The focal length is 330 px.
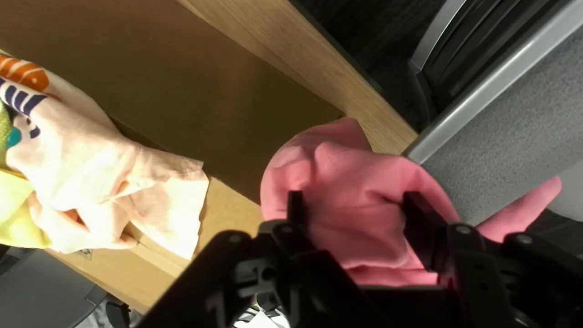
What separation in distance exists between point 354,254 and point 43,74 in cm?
31.3

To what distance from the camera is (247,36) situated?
50.4 centimetres

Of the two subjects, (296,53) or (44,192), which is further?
(296,53)

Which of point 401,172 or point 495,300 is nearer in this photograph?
point 495,300

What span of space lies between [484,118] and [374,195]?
55 mm

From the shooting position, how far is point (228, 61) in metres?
0.468

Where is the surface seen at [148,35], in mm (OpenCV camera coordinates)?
(-180, -163, 417)

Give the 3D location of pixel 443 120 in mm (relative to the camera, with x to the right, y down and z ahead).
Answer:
(65, -20, 144)

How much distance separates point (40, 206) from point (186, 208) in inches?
5.52

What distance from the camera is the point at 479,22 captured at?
53.8 centimetres

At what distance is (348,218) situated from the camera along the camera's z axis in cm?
15.1

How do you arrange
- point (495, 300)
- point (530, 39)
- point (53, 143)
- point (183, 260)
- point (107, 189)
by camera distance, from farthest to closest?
1. point (183, 260)
2. point (107, 189)
3. point (53, 143)
4. point (530, 39)
5. point (495, 300)

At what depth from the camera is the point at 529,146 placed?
5.71 inches

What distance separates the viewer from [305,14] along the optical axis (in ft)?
1.558

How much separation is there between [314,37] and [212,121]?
0.685ft

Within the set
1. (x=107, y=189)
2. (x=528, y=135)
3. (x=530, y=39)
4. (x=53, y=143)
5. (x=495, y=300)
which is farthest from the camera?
(x=107, y=189)

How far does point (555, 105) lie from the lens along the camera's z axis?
130 mm

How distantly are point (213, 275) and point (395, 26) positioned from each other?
1156 millimetres

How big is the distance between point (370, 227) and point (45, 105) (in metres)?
0.278

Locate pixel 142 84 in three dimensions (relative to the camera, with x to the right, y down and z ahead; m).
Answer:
(-0.160, -0.087, 0.356)

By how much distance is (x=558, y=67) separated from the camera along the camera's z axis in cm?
11.9

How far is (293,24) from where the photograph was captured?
47.4 cm

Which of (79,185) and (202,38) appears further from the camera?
(202,38)
